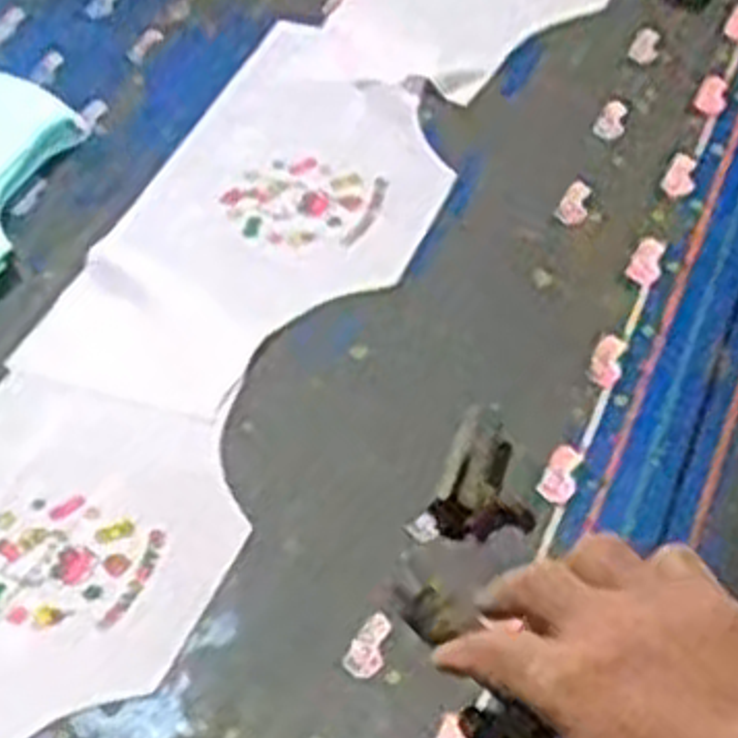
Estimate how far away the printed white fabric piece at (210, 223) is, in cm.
78.9
